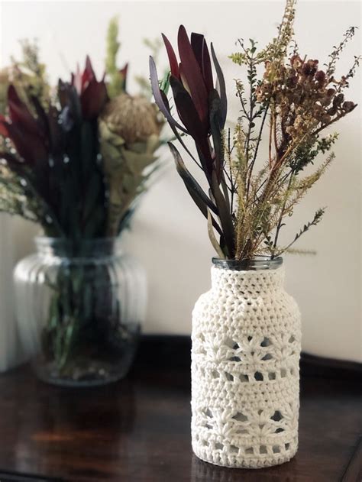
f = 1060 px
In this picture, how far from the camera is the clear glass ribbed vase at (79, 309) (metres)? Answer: 1.34
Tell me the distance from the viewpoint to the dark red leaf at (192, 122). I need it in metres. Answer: 1.06
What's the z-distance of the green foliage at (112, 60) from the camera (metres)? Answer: 1.32
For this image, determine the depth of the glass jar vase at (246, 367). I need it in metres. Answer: 1.07
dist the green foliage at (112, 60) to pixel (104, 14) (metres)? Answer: 0.12
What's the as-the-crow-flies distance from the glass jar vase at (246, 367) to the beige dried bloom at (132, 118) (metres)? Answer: 0.36
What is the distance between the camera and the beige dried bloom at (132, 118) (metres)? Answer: 1.27
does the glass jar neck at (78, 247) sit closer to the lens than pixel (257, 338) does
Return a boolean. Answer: False
